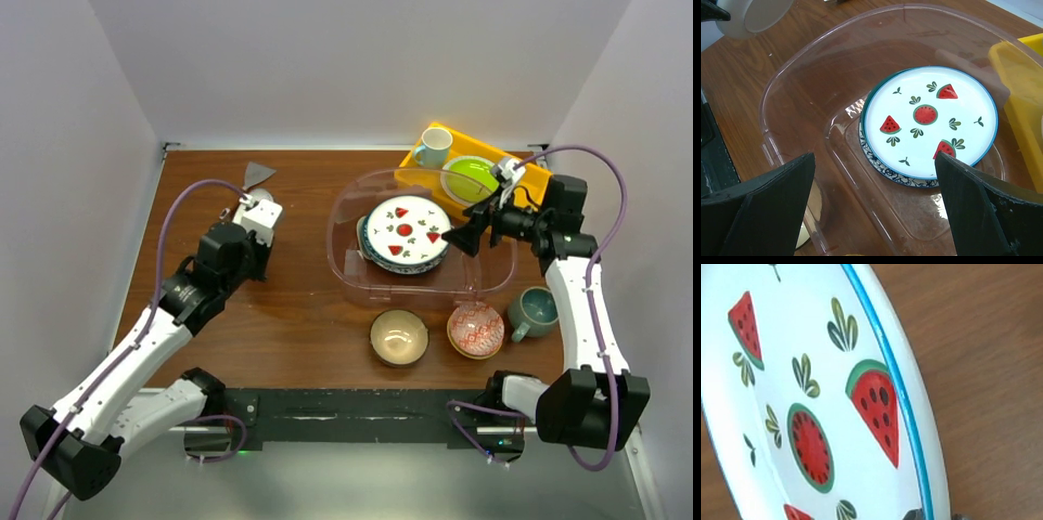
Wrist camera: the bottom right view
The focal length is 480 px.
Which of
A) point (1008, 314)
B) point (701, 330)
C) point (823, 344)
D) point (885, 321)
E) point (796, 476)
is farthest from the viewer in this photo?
point (1008, 314)

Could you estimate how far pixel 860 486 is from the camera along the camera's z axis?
0.191 meters

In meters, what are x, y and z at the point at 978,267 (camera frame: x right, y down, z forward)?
(0.088, -0.103, 0.396)

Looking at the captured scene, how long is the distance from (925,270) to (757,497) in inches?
9.31

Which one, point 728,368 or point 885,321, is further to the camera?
point 728,368

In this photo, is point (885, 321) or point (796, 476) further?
point (796, 476)

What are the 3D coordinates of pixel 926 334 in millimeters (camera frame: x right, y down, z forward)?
(45, -47, 391)

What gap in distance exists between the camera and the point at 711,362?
0.274 m

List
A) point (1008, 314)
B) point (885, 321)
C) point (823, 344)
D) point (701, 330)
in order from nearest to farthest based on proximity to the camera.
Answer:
point (885, 321) < point (823, 344) < point (701, 330) < point (1008, 314)

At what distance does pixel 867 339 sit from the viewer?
0.523ft

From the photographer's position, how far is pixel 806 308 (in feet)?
0.637

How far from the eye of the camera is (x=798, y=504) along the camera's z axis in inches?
9.80

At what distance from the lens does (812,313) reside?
0.628ft

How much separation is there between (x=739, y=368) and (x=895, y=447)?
0.132 m

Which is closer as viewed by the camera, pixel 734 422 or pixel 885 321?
pixel 885 321

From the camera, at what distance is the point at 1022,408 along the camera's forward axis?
34.8 cm

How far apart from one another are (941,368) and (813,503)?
18.2cm

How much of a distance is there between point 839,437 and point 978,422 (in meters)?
0.183

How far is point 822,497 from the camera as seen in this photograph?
8.85 inches

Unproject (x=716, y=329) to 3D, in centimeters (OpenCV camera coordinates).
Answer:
(-7.7, -3.1, 26.4)

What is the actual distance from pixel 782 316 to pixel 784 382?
3.1 centimetres

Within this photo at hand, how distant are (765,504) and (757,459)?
25 millimetres

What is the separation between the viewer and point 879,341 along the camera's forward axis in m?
0.126
